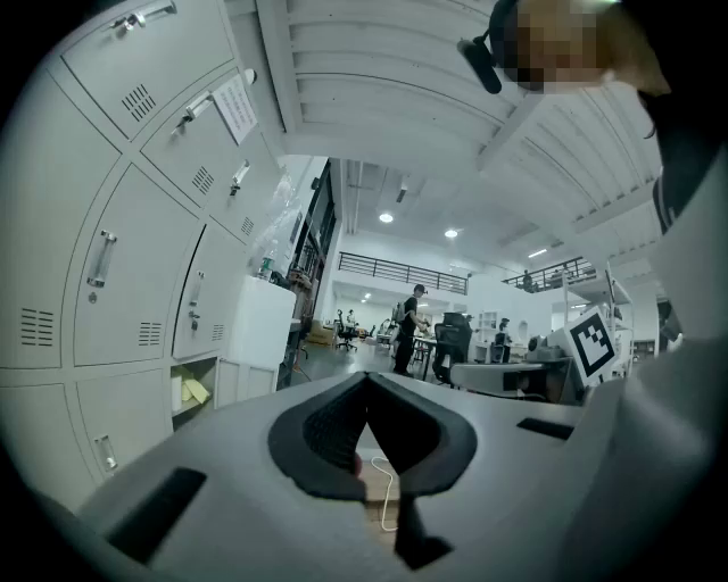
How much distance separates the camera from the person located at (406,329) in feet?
10.7

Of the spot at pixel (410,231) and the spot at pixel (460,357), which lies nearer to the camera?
spot at pixel (460,357)

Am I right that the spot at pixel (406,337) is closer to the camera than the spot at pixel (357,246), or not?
yep

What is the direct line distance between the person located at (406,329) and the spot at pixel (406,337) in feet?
0.5

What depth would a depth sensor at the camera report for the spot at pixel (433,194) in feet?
14.9

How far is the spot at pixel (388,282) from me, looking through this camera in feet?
19.8

